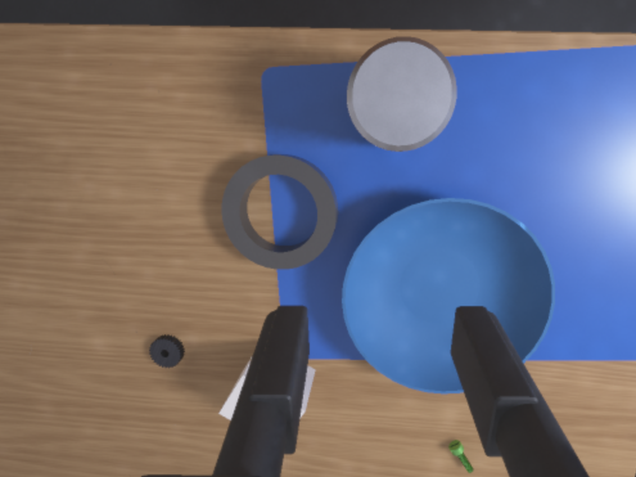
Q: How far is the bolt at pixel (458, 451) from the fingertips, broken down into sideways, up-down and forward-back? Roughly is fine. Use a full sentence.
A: To land the fingertips on the bolt at pixel (458, 451), translate the gripper 11 cm to the right, 31 cm down and 20 cm forward.
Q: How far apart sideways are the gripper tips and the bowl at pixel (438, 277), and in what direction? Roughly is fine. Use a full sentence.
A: The lateral shift required before the jaws line up with the bowl at pixel (438, 277) is 8 cm to the right.
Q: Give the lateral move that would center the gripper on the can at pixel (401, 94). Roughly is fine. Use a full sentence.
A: The lateral move that lines the hand up with the can at pixel (401, 94) is 2 cm to the right.
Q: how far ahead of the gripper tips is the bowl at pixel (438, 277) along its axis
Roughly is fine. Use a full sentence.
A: In the gripper's forward direction, the gap from the tips to the bowl at pixel (438, 277) measures 24 cm.
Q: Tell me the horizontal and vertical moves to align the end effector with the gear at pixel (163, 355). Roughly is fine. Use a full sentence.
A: The horizontal and vertical correction to target the gear at pixel (163, 355) is 22 cm to the left and 22 cm down.
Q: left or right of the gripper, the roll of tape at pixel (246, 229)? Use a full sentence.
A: In the photo, the roll of tape at pixel (246, 229) is found to the left of the gripper.
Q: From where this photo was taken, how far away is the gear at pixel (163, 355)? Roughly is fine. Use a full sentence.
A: The distance between the camera and the gear at pixel (163, 355) comes out to 44 cm.
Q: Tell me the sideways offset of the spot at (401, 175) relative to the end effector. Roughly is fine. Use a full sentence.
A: The side-to-side move that centers the gripper on the spot at (401, 175) is 4 cm to the right.
